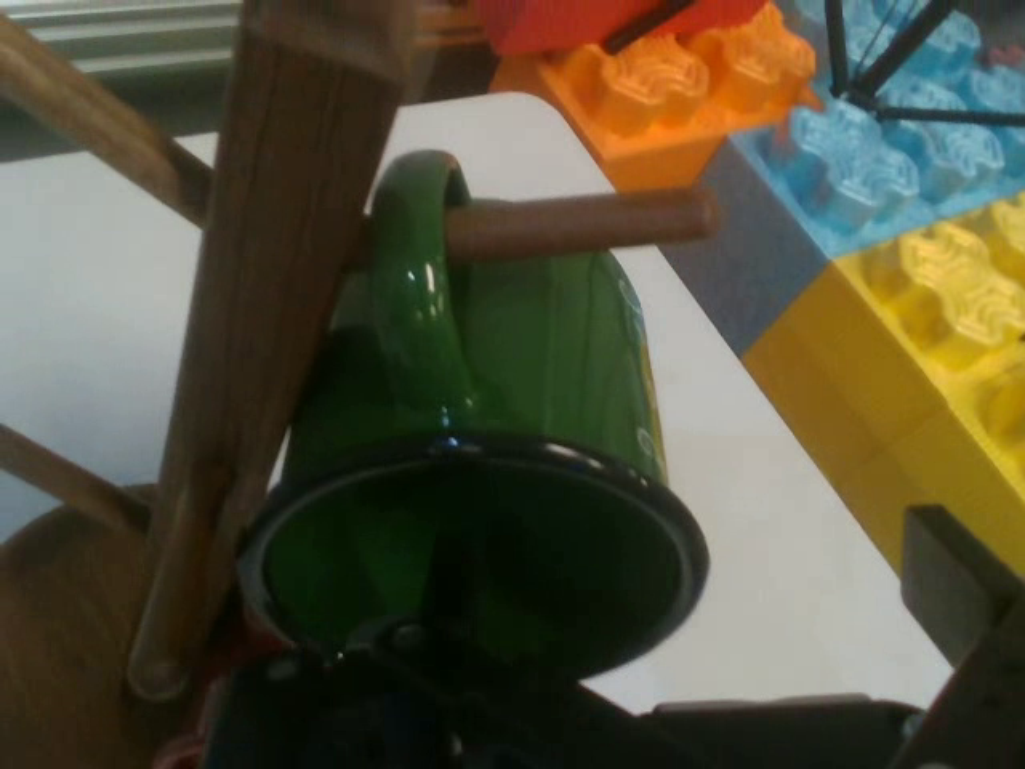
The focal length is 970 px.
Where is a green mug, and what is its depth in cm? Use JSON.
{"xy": [471, 487], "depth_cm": 20.5}
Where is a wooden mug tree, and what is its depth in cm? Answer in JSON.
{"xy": [112, 599], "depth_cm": 36.4}
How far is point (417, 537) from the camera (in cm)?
20.6
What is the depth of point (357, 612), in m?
0.204
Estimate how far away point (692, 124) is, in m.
0.910
